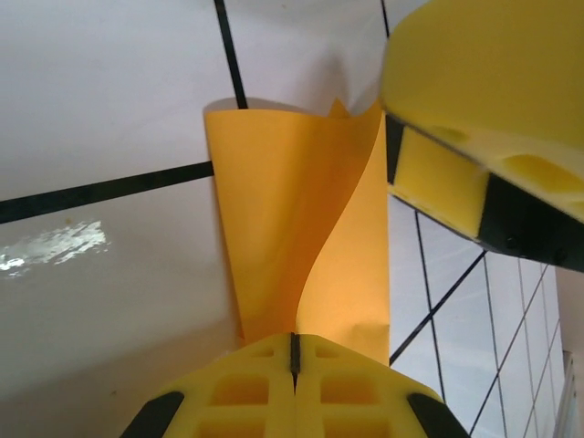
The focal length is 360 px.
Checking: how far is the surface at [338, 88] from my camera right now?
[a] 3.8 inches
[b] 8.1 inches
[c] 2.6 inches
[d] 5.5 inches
d
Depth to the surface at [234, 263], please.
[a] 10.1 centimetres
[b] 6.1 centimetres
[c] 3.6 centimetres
a
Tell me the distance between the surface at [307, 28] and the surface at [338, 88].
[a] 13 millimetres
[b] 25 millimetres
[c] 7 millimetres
b
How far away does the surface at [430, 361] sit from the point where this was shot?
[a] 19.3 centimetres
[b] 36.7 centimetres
a
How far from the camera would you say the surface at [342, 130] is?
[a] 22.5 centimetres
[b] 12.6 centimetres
b
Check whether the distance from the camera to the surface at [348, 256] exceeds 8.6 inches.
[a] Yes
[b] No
b
